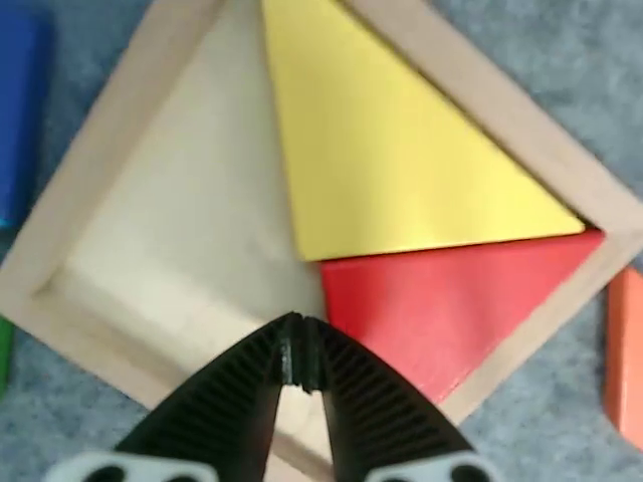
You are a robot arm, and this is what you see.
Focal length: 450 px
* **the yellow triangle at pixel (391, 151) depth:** 0.10 m
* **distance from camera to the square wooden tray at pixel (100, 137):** 0.10 m
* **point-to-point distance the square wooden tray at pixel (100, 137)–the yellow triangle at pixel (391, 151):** 0.07 m
